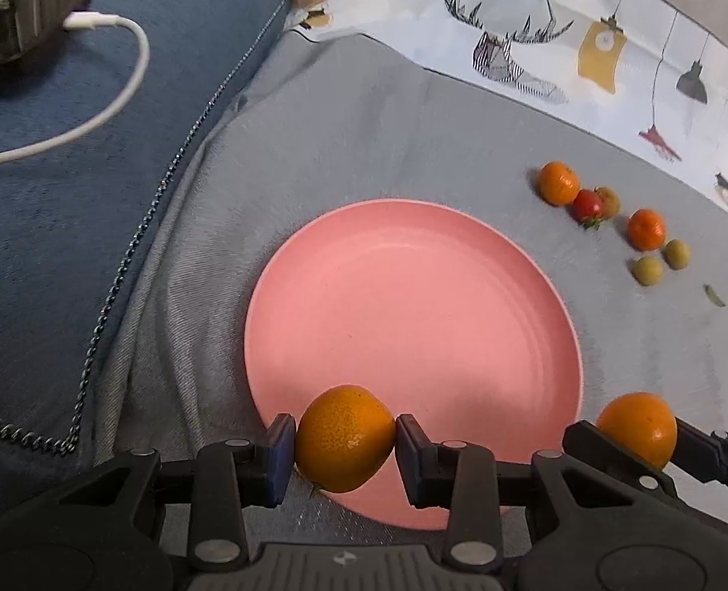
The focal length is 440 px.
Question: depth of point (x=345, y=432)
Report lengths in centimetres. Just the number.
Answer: 13.1

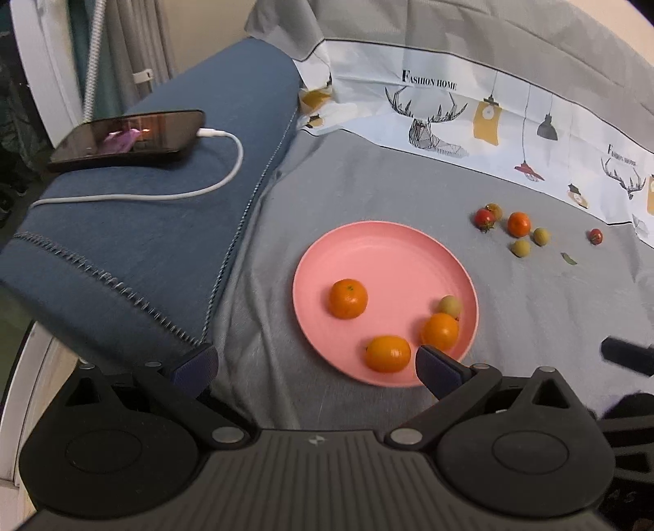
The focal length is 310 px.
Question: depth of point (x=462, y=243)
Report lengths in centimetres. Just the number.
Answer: 39.1

